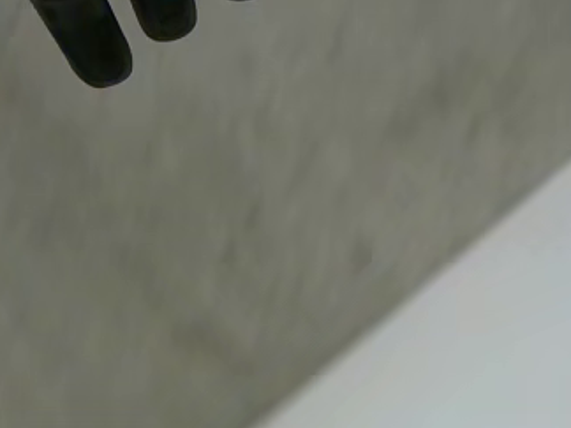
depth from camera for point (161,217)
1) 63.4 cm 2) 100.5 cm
1
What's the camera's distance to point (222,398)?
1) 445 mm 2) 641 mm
2
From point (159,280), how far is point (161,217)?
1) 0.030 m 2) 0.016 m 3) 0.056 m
3
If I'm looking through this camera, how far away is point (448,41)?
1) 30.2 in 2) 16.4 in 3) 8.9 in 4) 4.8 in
1
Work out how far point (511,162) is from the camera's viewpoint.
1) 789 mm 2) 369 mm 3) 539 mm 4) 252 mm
1
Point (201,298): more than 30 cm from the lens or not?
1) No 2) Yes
2
